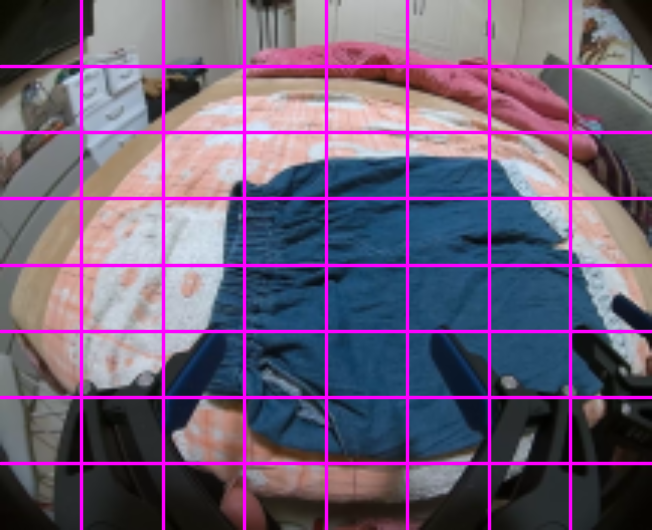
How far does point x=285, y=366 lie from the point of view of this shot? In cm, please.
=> approx. 14.8 centimeters
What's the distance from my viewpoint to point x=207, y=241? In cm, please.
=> approx. 24.1 centimeters
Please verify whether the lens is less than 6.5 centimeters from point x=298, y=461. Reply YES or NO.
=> NO
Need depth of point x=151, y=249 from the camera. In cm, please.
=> approx. 22.7 centimeters
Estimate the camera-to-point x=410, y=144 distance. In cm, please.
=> approx. 41.1 centimeters
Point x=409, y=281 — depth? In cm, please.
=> approx. 20.8 centimeters
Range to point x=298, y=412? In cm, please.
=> approx. 13.7 centimeters
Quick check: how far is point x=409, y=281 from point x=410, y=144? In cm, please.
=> approx. 32.1 centimeters
